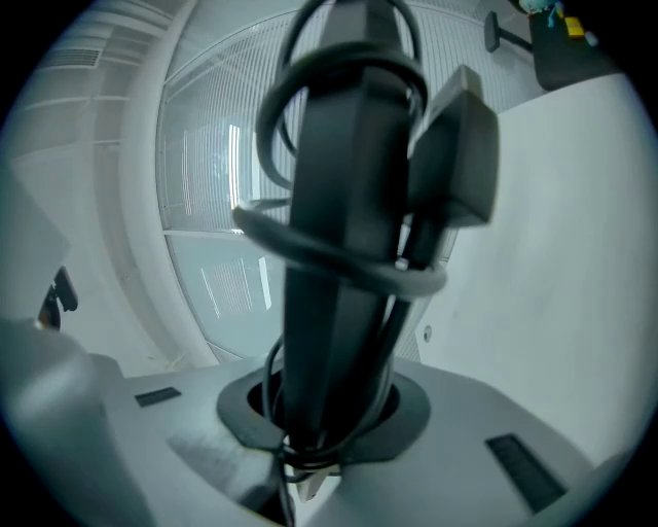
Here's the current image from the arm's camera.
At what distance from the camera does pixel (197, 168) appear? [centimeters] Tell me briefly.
The distance from the camera to pixel (197, 168) is 55.6 centimeters.
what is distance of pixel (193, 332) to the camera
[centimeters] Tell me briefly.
From where the picture was taken, pixel (193, 332) is about 122.6 centimeters away.
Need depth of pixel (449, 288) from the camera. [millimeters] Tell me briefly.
From the lens, pixel (449, 288) is about 402 millimeters away.
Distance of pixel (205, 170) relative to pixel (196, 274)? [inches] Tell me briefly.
In the real scene, pixel (196, 274) and pixel (205, 170) are separated by 26.0 inches, point to point.
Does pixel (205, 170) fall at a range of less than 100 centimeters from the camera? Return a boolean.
true
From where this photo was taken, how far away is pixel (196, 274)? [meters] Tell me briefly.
Looking through the camera, pixel (196, 274) is about 0.852 meters away.
